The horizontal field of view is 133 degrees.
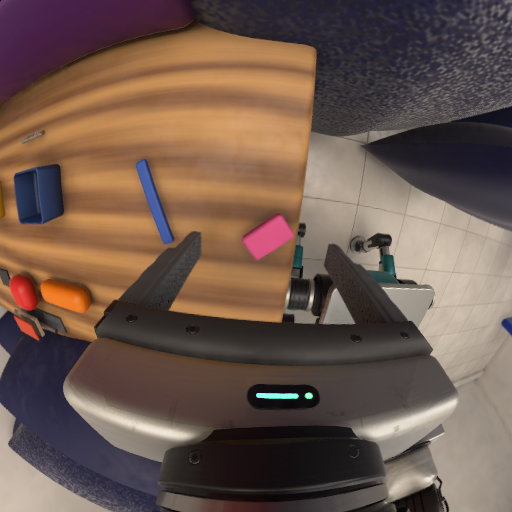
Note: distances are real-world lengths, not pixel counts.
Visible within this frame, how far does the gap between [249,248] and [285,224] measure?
45 mm

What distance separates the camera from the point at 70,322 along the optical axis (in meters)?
0.317

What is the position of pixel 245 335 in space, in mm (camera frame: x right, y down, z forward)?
(-4, 27, 71)

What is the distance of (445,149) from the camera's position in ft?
1.263

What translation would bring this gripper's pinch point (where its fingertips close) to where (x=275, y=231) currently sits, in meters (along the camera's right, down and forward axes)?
(0.012, -0.018, 0.014)

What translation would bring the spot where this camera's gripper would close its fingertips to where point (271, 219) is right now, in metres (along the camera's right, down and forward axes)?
(0.008, -0.030, 0.011)

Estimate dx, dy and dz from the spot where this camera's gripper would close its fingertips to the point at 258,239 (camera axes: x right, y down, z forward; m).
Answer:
(-0.005, -0.010, 0.018)

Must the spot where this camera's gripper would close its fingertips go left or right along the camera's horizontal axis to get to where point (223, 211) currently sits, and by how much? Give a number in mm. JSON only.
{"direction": "left", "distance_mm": 43}

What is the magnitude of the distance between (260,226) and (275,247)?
0.089ft

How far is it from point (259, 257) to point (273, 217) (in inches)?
1.78

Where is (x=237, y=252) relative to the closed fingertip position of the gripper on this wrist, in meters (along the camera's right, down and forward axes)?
(-0.029, 0.003, 0.041)

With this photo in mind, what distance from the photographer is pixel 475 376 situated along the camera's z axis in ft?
6.091

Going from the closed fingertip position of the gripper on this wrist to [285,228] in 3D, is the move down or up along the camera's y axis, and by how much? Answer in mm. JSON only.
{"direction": "up", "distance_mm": 21}

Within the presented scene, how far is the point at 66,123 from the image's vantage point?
0.177 m

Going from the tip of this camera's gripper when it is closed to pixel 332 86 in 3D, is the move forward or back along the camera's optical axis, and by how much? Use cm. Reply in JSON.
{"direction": "forward", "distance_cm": 2.3}

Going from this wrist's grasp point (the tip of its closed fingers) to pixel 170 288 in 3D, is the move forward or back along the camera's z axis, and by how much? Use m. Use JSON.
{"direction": "back", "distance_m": 0.079}

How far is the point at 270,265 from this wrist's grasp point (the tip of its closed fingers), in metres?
0.050

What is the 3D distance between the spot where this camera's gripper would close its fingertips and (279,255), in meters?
0.045

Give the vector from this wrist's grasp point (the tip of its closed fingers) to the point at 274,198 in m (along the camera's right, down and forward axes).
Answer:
(0.011, -0.053, 0.015)

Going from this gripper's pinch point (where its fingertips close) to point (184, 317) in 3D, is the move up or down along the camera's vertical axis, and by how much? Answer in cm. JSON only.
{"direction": "down", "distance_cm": 2.9}
